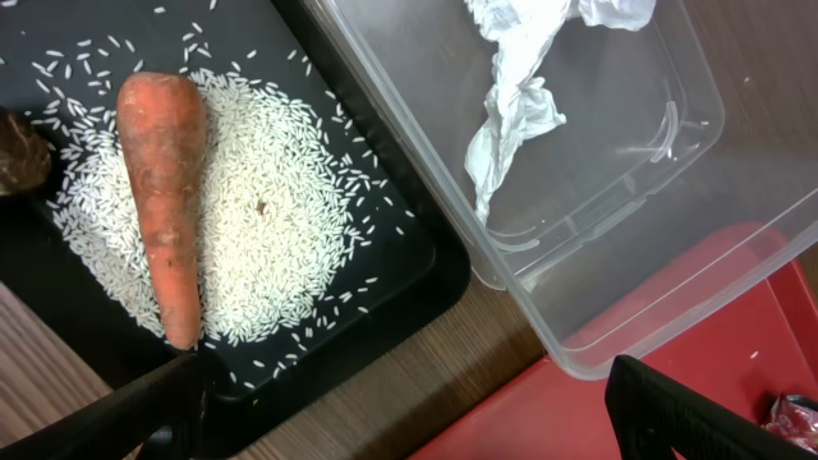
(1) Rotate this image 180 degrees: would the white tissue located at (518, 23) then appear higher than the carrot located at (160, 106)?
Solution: no
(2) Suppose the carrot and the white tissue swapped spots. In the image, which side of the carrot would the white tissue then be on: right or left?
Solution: left
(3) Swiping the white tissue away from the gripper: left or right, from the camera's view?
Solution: right
